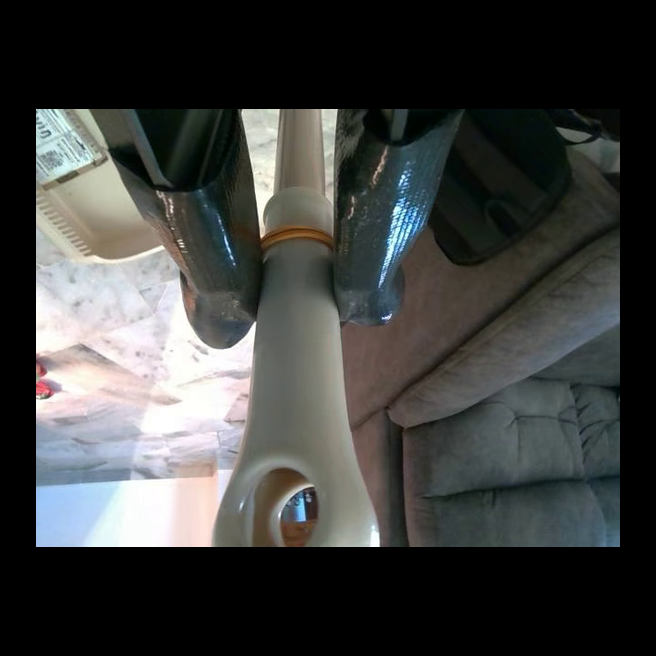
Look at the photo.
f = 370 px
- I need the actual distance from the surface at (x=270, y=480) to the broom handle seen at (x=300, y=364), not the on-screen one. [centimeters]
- 2.3 cm
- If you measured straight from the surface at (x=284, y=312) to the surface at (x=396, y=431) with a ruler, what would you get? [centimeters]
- 98.7 cm
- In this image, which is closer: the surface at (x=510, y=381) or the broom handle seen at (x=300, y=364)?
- the broom handle seen at (x=300, y=364)
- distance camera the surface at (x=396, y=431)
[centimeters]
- 100.8 cm
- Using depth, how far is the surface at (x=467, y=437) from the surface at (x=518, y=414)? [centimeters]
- 23.0 cm
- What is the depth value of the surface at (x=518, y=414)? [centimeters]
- 105.4 cm
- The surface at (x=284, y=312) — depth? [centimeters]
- 8.4 cm
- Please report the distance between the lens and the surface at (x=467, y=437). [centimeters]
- 93.3 cm
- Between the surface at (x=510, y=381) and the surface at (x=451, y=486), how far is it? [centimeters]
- 29.2 cm
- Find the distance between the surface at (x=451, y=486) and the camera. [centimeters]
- 90.2 cm
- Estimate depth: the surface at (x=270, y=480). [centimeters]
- 6.5 cm
